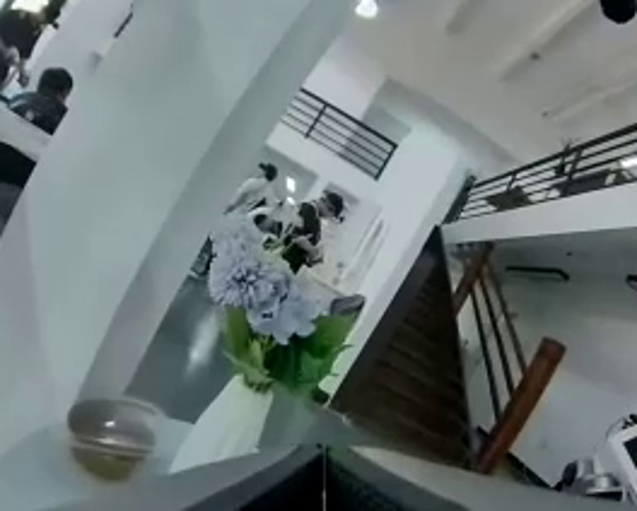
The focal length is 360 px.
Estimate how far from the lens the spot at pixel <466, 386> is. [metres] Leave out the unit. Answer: 3.296
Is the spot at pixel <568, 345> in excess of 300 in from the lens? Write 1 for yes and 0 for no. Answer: 0
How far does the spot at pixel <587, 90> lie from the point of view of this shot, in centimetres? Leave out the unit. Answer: 439.1
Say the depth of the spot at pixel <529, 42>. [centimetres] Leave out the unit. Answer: 449.1
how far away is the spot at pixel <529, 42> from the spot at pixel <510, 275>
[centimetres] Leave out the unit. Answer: 346.5
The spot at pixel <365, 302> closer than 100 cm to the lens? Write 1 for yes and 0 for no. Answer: 0
